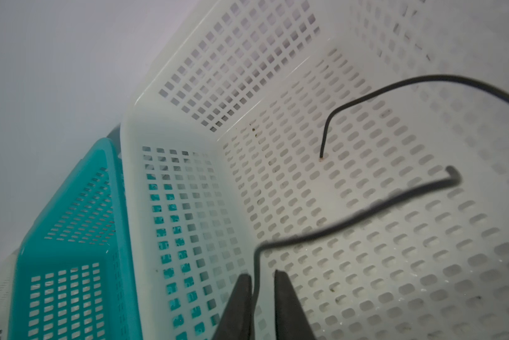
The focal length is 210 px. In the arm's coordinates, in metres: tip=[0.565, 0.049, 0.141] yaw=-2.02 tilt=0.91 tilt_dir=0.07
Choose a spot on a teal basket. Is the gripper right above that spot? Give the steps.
Teal basket: at (75, 305)
Going straight down, the gripper lands at: (326, 257)
Offset right in the picture ~ -0.359 m
Offset up in the picture ~ -0.073 m
Picture right, in the arm's axes = (cos(yaw), sin(yaw)) = (cos(-2.02), sin(-2.02)) = (-0.434, -0.901)
Picture up, in the arm's axes = (-sin(yaw), cos(yaw)) = (0.901, -0.434)
Move = offset right * picture right + offset up * picture up = -0.359 * (-0.434, -0.901) + (-0.073) * (0.901, -0.434) = (0.090, 0.355) m
Goal = tip + move = (0.565, 0.049) + (0.090, 0.355) = (0.655, 0.404) m
Length of the move = sqrt(0.090**2 + 0.355**2) = 0.366 m
Lined up (within 0.02 m)? 0.366 >= 0.02, so no
